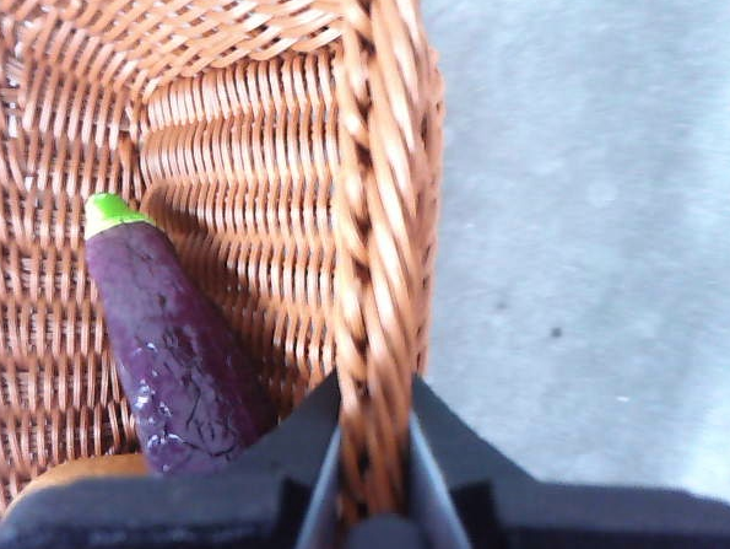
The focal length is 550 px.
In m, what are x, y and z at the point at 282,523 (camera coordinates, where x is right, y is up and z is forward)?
(-0.010, -0.030, 0.067)

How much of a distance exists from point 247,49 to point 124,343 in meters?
0.106

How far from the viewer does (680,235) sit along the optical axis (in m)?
0.214

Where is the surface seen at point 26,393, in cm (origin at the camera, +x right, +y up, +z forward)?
(-13.1, -4.6, 21.9)

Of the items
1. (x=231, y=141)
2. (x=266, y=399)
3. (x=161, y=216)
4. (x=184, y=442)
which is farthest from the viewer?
(x=161, y=216)

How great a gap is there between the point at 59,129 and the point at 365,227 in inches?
6.90

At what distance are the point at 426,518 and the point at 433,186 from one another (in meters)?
0.067

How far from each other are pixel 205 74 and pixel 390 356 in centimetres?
15.9

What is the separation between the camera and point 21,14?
19.1 centimetres

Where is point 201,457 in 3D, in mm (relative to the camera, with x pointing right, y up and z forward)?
(-46, -52, 159)

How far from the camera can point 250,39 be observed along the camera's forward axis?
0.617ft

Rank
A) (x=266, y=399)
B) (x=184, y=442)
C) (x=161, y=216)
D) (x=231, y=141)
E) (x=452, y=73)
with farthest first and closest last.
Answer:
(x=452, y=73), (x=161, y=216), (x=231, y=141), (x=266, y=399), (x=184, y=442)

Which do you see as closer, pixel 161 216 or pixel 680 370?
pixel 680 370

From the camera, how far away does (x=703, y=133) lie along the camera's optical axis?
21.5 centimetres

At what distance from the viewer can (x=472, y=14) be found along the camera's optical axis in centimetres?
26.3

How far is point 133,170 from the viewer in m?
0.240

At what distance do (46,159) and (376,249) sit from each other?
0.580 feet

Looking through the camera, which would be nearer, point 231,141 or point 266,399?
point 266,399

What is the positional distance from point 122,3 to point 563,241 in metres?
0.188

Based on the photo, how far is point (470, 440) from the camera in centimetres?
9.2

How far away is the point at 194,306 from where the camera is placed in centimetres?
18.5

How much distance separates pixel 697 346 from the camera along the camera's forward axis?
20.6cm

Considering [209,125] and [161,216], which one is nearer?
[209,125]
